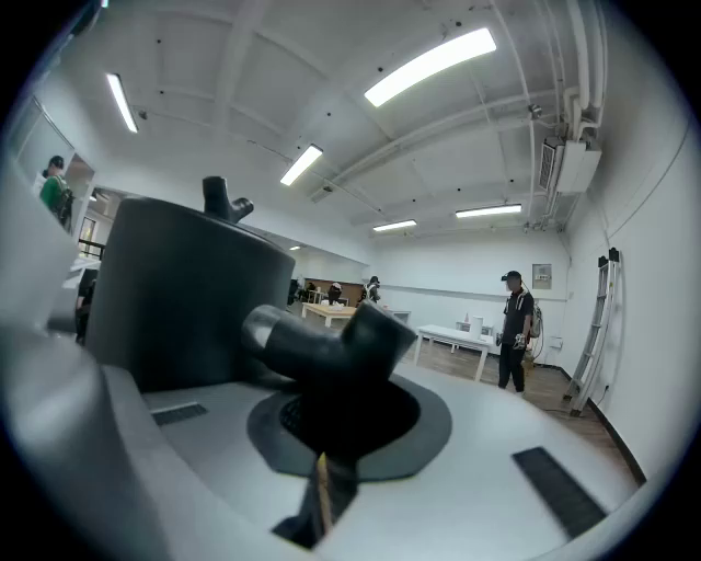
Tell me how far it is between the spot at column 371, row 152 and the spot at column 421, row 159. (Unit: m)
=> about 0.96 meters
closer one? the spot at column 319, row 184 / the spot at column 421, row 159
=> the spot at column 421, row 159
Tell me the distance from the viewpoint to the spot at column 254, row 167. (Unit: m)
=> about 3.42 meters
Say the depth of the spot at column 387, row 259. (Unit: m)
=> about 6.00 meters
